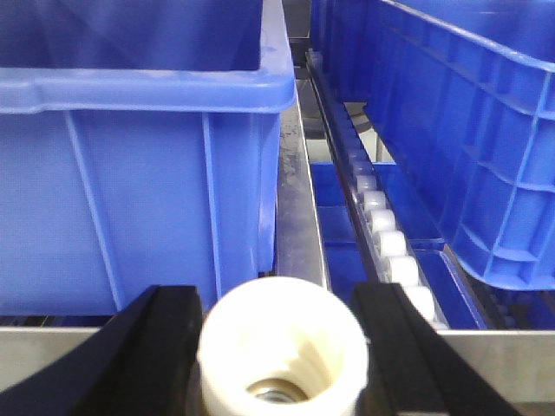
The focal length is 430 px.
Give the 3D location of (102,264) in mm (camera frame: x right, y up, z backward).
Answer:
(-101, -46, -261)

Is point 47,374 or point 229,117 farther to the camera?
point 229,117

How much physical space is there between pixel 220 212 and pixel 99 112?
83mm

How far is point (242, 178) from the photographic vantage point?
0.23m

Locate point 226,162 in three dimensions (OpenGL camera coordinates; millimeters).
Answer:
(-22, 14, -228)

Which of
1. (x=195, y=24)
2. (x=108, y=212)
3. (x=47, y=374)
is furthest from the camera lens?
(x=195, y=24)

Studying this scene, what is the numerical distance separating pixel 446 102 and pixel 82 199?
0.31 meters

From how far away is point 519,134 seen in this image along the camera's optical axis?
27.8 centimetres

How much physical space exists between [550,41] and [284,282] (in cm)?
68.5

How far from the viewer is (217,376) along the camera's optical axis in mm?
80

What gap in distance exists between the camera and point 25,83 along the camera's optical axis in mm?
195

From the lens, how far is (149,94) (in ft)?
0.65

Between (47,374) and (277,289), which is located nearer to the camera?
(47,374)

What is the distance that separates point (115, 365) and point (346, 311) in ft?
0.15

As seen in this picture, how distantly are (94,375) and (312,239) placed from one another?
0.941 feet

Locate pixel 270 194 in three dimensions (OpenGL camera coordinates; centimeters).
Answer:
(0.2, -0.3, -25.7)

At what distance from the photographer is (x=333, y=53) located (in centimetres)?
70.5

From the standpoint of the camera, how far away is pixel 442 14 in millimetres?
620

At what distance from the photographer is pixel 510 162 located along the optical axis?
290mm

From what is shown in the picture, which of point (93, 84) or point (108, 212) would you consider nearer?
point (93, 84)

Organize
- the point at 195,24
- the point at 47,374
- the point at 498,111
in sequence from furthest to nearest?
1. the point at 195,24
2. the point at 498,111
3. the point at 47,374

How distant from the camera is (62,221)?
24.3cm

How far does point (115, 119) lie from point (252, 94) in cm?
7.0
